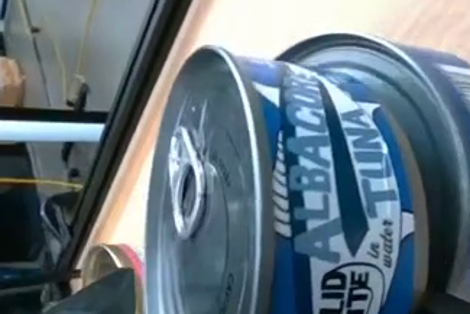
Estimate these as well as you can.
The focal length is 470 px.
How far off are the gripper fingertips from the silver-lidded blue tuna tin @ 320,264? 3.1 centimetres away.
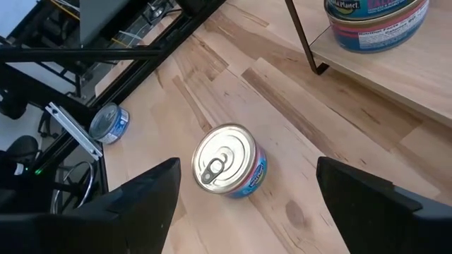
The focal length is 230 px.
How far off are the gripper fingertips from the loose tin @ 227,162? 14.4 centimetres away.
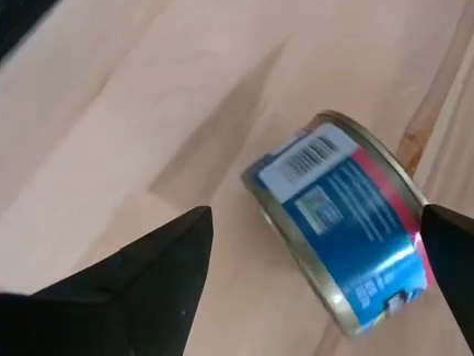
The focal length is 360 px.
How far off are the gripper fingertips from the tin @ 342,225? 0.6 centimetres away.
